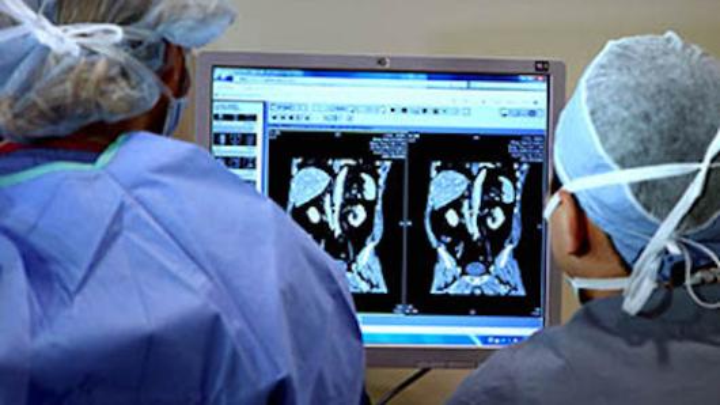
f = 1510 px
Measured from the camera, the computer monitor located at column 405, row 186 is 65.7 in away.
